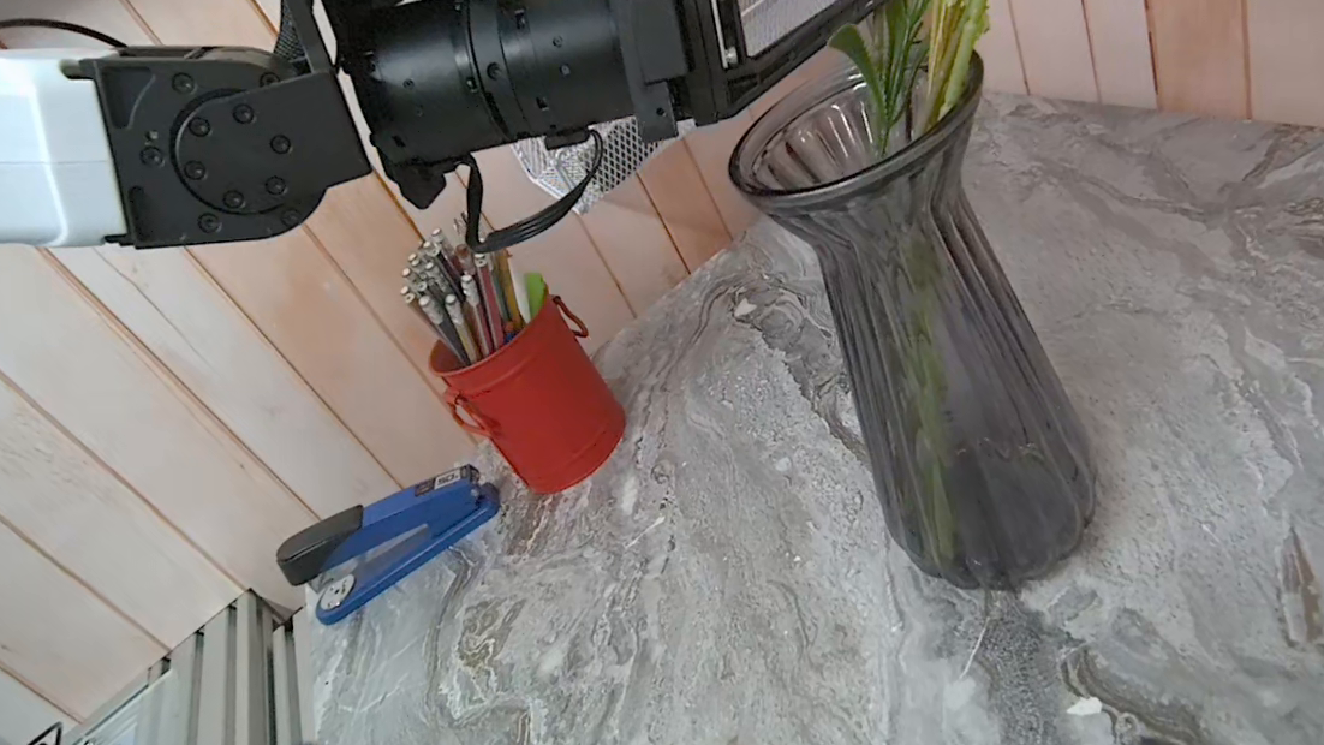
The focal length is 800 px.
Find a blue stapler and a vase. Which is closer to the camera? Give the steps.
Blue stapler: at (351, 555), depth ≈ 57.5 cm
Vase: at (976, 440), depth ≈ 32.9 cm
Compare the depths: 32.9 < 57.5
Closer: vase
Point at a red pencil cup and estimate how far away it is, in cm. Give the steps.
Pixel: (535, 399)
Endpoints: (506, 344), (570, 487)
Size in pixels = √((570 − 506)² + (487 − 344)²) = 157 px
Real size ≈ 11.3 cm
Depth = focal length × real size / size in pixels = 800 × 11.3 / 157 = 57.6 cm
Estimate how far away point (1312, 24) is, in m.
0.491
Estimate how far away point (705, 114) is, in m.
0.284
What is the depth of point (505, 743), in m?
0.442
